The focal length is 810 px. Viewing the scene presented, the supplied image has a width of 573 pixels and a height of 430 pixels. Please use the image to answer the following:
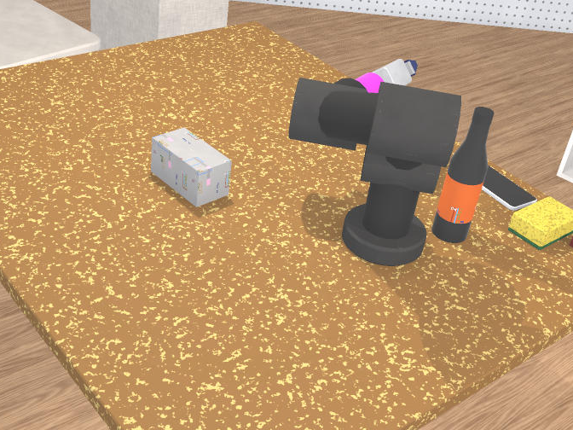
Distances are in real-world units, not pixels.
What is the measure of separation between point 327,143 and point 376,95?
161 millimetres

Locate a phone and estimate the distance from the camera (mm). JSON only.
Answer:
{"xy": [506, 191], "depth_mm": 1493}

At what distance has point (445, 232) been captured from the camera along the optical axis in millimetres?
1344

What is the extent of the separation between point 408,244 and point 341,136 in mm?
201

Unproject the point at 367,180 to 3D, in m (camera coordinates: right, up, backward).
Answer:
(0.123, 0.052, -1.228)

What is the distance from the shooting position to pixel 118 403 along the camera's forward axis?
0.985 meters

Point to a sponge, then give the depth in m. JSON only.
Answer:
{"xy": [544, 223], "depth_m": 1.366}

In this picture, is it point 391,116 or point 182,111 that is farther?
point 182,111

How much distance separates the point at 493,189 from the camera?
1.493 meters

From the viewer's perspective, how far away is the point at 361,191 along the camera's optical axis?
57.06 inches

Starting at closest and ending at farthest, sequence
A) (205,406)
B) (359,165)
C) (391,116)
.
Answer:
(205,406), (391,116), (359,165)

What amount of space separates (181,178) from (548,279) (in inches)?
24.39

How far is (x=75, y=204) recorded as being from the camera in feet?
4.307

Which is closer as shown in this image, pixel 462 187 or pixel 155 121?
pixel 462 187

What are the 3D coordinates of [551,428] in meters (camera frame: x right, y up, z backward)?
(0.615, -0.496, -1.891)

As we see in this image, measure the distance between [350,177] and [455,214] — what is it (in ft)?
0.776

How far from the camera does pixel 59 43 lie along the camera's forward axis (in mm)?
2206

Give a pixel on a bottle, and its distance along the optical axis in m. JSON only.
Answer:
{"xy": [464, 181], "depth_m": 1.284}

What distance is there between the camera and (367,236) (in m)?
1.276

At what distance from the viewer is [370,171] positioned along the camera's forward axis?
120.4 centimetres
